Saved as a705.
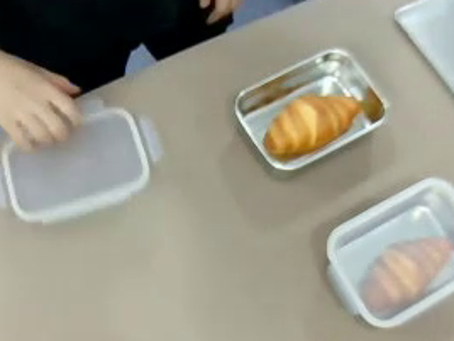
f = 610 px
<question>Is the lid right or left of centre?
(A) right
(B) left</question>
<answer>B</answer>
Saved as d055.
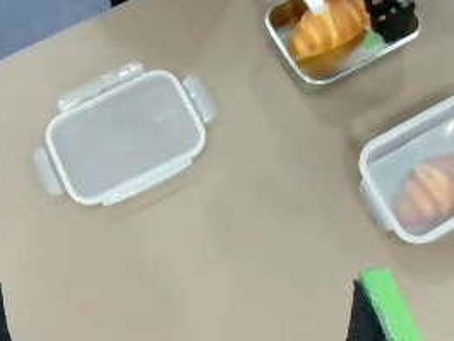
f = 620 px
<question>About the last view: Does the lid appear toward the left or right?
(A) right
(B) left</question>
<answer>B</answer>
